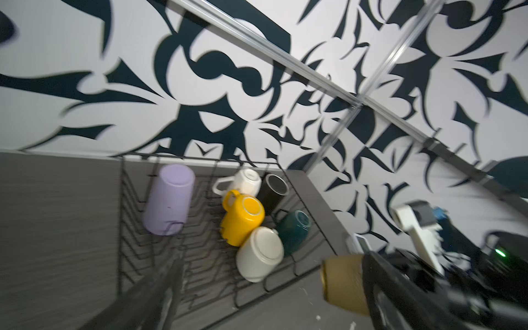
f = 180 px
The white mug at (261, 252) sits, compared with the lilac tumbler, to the right in the photo.
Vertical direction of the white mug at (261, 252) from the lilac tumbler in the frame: down
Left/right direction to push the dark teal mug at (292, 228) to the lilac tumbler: left.
